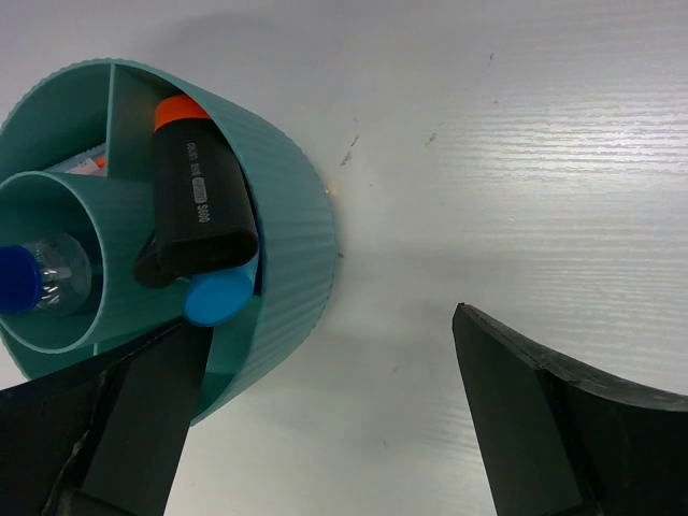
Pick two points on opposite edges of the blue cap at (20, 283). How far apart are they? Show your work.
Physical size ≈ 2.2 cm
Opposite edges: (20, 246), (20, 312)
Apparent size = 312 − 246 = 66 px
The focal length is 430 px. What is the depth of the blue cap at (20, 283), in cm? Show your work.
Distance from the camera = focal length × physical size / apparent size = 430 × 2.2 / 66 = 14.3 cm
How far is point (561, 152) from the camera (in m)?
0.194
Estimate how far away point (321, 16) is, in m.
0.226
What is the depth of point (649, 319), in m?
0.189
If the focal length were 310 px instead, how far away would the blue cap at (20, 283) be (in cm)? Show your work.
Distance from the camera = focal length × physical size / apparent size = 310 × 2.2 / 66 = 10.3 cm
